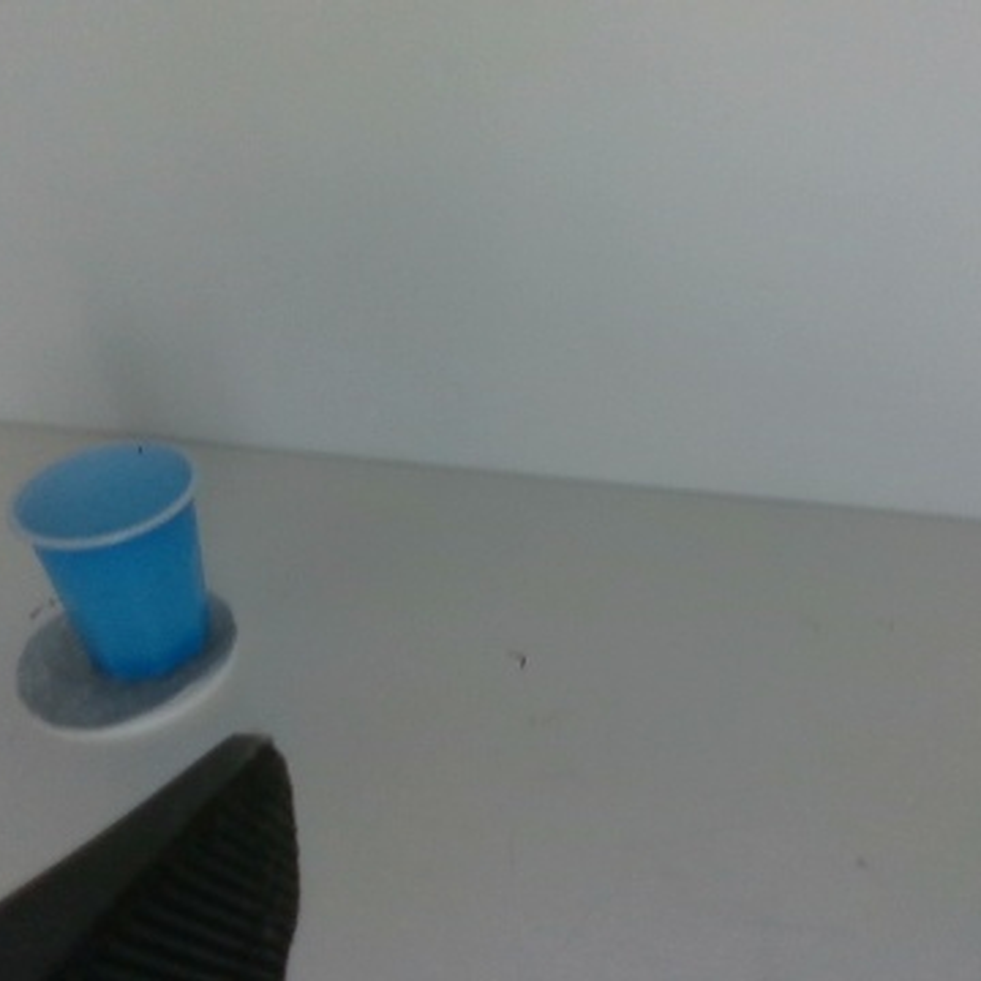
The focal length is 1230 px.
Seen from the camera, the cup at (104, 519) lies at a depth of 48 cm.
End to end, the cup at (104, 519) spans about 9 cm.
